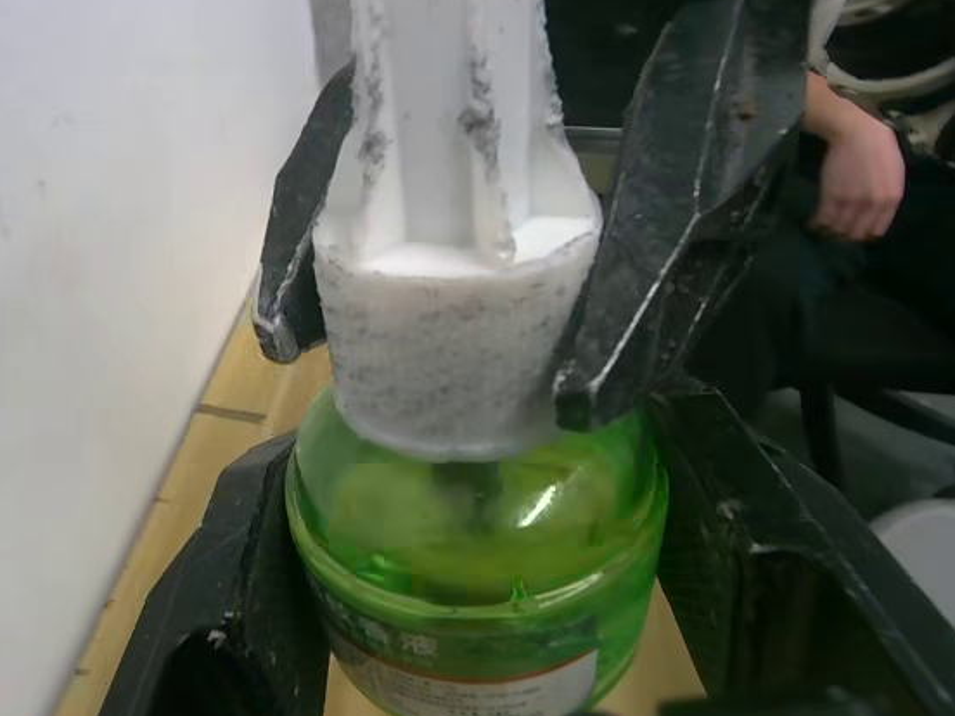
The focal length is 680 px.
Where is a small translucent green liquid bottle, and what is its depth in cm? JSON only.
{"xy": [483, 588], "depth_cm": 6.4}
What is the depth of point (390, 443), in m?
0.062
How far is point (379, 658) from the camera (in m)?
0.069
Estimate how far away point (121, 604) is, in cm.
33.6
